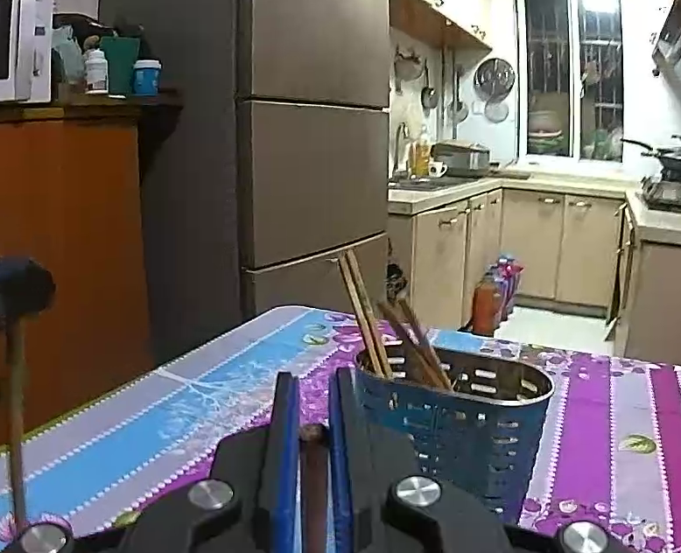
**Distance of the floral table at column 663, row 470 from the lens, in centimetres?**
The camera sees the floral table at column 663, row 470 at a depth of 45.1cm.

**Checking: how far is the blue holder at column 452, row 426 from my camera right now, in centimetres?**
In camera coordinates, the blue holder at column 452, row 426 has a depth of 36.1cm.

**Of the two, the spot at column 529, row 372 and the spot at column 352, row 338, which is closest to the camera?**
Of the spot at column 529, row 372 and the spot at column 352, row 338, the camera is closer to the spot at column 529, row 372.

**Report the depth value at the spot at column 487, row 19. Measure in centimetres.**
The spot at column 487, row 19 is at a depth of 317.4cm.

